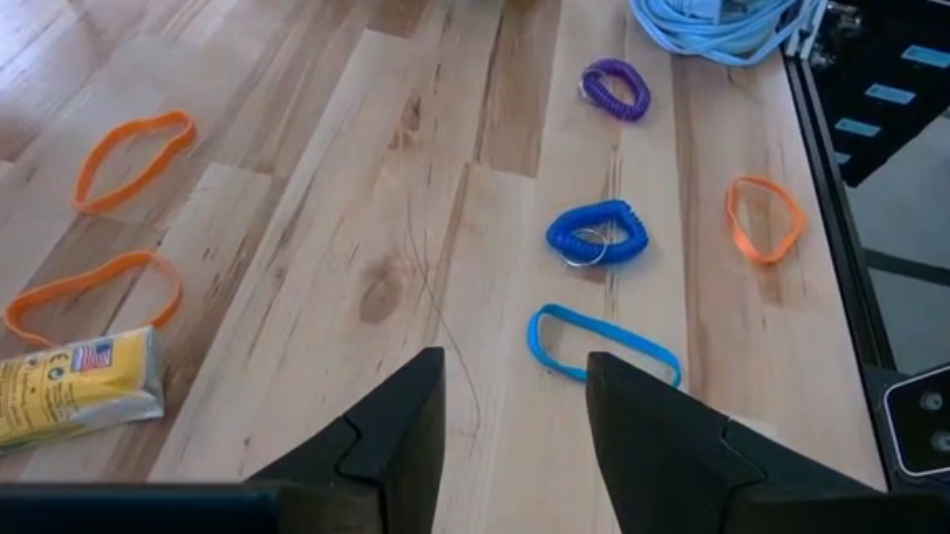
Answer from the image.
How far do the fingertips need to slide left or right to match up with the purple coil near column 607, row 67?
right 8.9 cm
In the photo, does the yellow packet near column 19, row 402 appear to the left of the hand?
yes
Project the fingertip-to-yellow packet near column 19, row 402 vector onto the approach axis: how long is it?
about 6.8 cm
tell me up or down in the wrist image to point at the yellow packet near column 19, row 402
down
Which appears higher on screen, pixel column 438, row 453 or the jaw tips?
the jaw tips
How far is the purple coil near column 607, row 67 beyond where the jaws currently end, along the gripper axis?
about 31.2 cm
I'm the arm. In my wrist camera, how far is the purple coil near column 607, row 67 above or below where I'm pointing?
up 7.3 cm
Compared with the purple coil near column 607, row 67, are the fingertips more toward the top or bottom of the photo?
bottom
